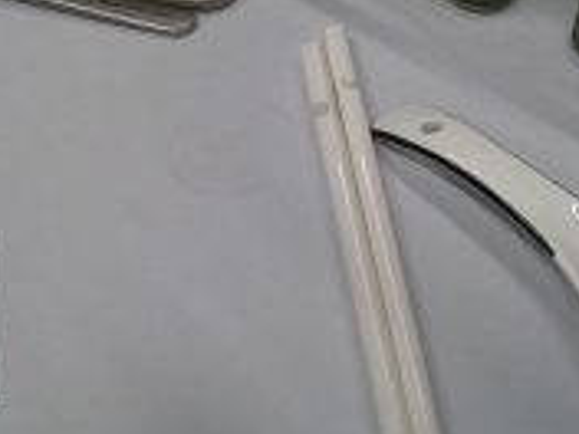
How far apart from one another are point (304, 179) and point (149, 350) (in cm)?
6.4

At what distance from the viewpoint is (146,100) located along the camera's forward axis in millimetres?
229

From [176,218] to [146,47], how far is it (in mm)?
80

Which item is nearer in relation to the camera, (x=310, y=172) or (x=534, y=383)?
(x=534, y=383)

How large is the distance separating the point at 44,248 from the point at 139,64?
78 mm

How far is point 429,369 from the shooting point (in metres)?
0.162

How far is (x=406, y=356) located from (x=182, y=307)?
0.056 meters

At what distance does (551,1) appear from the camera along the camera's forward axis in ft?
0.789

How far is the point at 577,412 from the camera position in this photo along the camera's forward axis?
0.502ft

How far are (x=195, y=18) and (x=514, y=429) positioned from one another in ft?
0.560

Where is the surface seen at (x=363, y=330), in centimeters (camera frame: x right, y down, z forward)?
(1.7, 2.7, 17.0)

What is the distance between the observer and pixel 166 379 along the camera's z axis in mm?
167

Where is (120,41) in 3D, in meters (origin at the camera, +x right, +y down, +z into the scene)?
(-0.060, -0.063, 0.251)

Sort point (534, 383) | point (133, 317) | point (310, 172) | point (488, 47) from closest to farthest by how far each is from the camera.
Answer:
1. point (534, 383)
2. point (133, 317)
3. point (310, 172)
4. point (488, 47)

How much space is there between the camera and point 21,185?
0.211 meters

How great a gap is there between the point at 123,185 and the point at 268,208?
0.044 m

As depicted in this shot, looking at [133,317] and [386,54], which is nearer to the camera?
[133,317]

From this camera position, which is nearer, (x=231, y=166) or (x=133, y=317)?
(x=133, y=317)

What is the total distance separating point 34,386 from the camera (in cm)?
16.8

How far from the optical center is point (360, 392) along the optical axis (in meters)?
0.160

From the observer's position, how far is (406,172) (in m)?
0.199

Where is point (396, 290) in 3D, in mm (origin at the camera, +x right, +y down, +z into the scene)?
(26, 18, 174)

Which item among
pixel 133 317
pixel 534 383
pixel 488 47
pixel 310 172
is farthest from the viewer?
pixel 488 47
